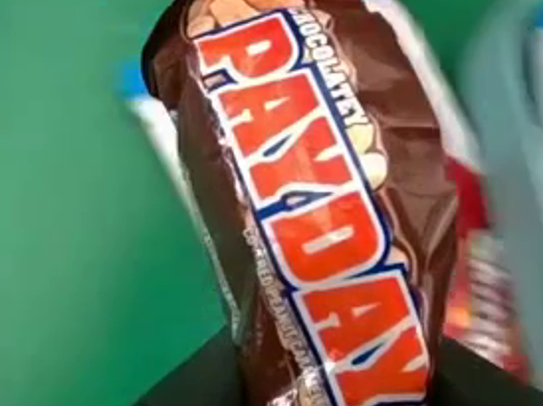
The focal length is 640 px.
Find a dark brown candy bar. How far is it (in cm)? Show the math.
Pixel: (316, 218)
Edge pixels: (225, 289), (457, 248)
Span in the image = sqrt((457 - 225)**2 + (289 - 248)**2) = 236 px
Physical span ~ 3.0 cm
Distance = focal length * physical span / span in the image = 640 * 3.0 / 236 = 8.1 cm
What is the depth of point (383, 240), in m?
0.078
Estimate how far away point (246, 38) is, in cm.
8.4
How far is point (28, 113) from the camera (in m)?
0.186
